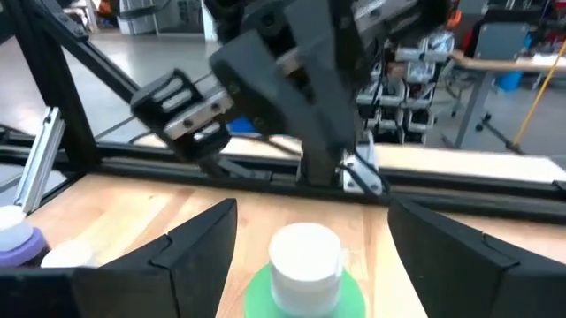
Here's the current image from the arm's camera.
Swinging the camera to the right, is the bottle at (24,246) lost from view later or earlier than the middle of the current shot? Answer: earlier
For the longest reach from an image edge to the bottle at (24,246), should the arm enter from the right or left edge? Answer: right
